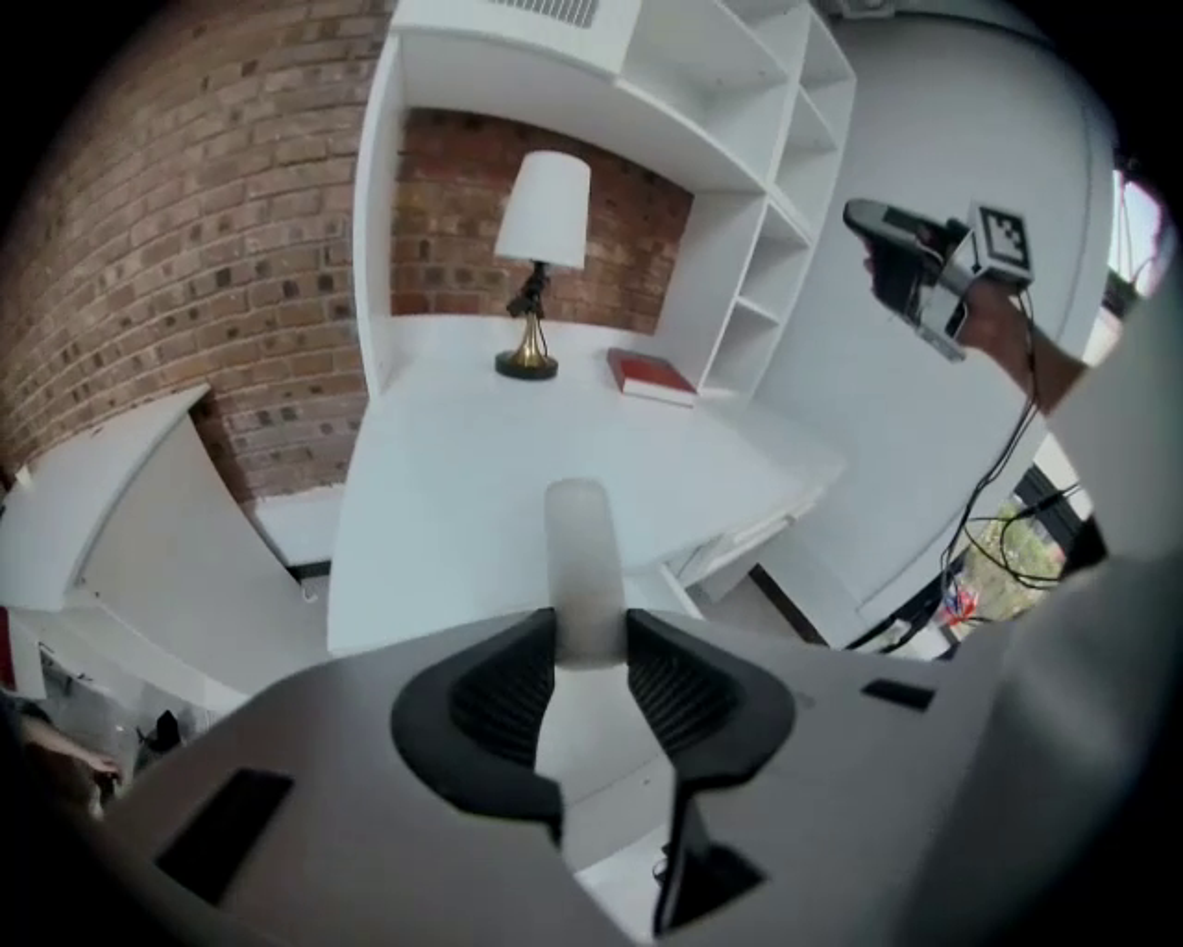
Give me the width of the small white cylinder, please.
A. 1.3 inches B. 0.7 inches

A

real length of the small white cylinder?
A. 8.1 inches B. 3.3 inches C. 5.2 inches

B

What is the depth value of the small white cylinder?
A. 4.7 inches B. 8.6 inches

A

